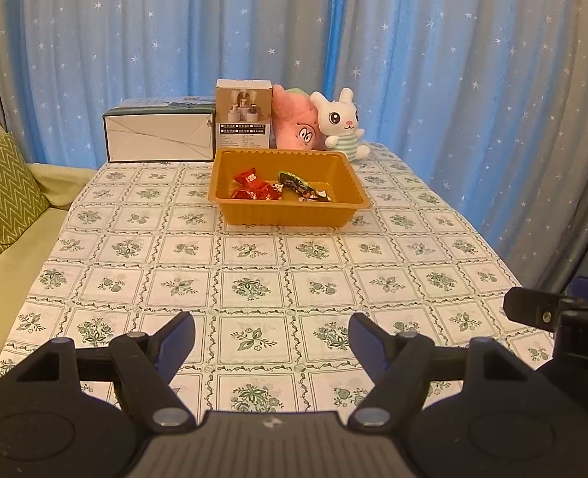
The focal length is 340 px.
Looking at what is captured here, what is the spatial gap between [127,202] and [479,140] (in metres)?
1.056

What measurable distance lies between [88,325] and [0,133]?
4.049 ft

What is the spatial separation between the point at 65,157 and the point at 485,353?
5.137ft

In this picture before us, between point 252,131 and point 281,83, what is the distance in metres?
0.301

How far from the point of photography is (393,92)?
99.8cm

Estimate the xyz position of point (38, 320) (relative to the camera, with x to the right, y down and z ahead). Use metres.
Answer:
(-0.342, 0.112, 0.361)

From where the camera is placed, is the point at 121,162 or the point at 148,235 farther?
the point at 121,162

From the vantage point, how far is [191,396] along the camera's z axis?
0.328 metres

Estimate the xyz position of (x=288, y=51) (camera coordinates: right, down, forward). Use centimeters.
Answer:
(-1.0, -55.4, 91.3)

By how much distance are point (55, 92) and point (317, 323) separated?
1355 mm

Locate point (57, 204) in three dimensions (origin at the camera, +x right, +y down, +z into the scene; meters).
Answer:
(-0.962, -0.141, 1.166)

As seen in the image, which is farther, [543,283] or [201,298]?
[543,283]

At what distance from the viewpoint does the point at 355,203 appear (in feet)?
1.879

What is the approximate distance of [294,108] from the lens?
0.810 m

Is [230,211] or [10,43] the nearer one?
[230,211]

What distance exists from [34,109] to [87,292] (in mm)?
1208

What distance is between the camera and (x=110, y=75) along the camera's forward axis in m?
1.004

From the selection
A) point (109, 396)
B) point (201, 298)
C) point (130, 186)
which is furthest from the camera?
point (130, 186)

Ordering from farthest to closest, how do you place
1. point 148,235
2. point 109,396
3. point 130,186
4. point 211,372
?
point 130,186 > point 148,235 > point 211,372 > point 109,396

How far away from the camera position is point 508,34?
79.5cm

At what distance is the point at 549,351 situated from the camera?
39.9 cm

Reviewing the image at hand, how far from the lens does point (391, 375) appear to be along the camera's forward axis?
7.6 centimetres

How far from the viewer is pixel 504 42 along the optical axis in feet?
2.648
